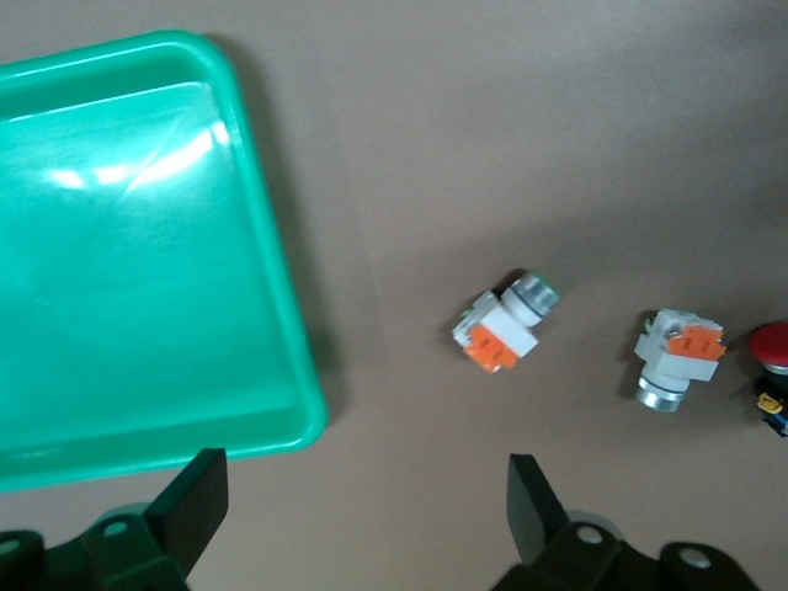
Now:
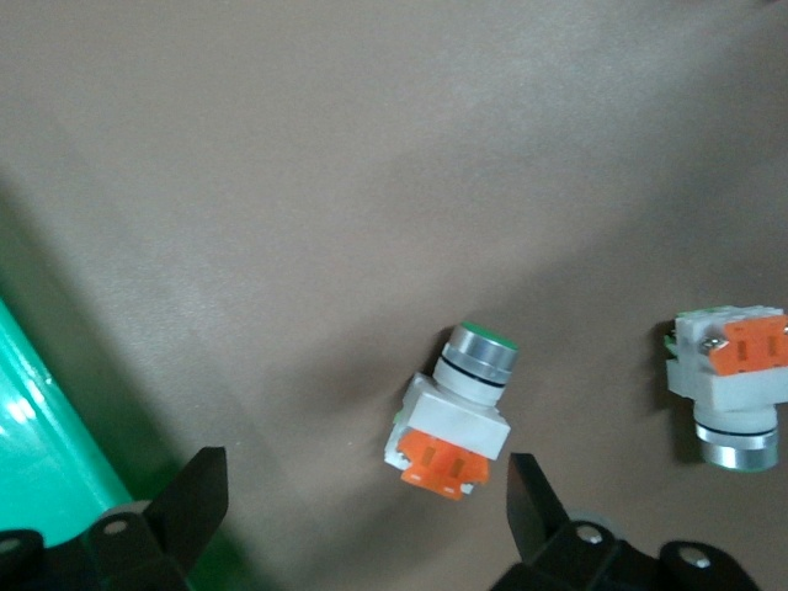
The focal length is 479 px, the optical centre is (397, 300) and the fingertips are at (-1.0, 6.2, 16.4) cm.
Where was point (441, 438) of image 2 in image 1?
[495, 336]
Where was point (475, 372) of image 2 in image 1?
[530, 304]
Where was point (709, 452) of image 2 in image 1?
[641, 394]
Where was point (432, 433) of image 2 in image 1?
[492, 331]
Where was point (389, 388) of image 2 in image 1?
[467, 294]
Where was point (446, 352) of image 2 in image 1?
[515, 285]
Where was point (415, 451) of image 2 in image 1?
[477, 338]
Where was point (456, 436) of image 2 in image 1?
[504, 337]
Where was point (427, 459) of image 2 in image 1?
[482, 345]
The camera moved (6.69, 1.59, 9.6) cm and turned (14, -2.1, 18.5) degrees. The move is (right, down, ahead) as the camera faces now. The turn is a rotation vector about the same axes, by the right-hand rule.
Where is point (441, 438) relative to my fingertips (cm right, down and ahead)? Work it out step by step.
In image 1: (495, 336)
Lens distortion: small
Without the rotation = (495, 336) rotated by (-14, 2.1, -18.5) degrees = (544, 419)
Parallax in x = 544 - 441 = 103 px
Pixels from centre = 544 - 397 = 147 px
Depth = (focal length * move right - pixels from centre * move ahead) / parallax = (479 * 6.69 - 147 * 9.6) / 103 = (3204.51 - 1411.2) / 103 = 1793.31 / 103 = 17.4 cm
Right of the camera = (x - centre x) * depth / focal length = (441 - 397) * 17.4 / 479 = 1.6 cm
Down from the camera = (y - centre y) * depth / focal length = (438 - 300) * 17.4 / 479 = 5.0 cm
From the fingertips = (right, down, depth) - fingertips = (1.6, 5.0, 17.4) - (-1.0, 6.2, 16.4) = (2.6, -1.2, 1.0) cm
Between the fingers? maybe
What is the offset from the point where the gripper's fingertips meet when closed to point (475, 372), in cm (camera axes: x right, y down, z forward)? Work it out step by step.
In image 1: (530, 304)
Lens distortion: small
Without the rotation = (530, 304) rotated by (-14, 2.1, -18.5) degrees = (565, 375)
Parallax in x = 565 - 475 = 90 px
Pixels from centre = 565 - 397 = 168 px
Depth = (focal length * move right - pixels from centre * move ahead) / parallax = (479 * 6.69 - 168 * 9.6) / 90 = (3204.51 - 1612.8) / 90 = 1591.71 / 90 = 17.7 cm
Right of the camera = (x - centre x) * depth / focal length = (475 - 397) * 17.7 / 479 = 2.9 cm
Down from the camera = (y - centre y) * depth / focal length = (372 - 300) * 17.7 / 479 = 2.7 cm
From the fingertips = (right, down, depth) - fingertips = (2.9, 2.7, 17.7) - (-1.0, 6.2, 16.4) = (3.9, -3.5, 1.3) cm
Between the fingers? no
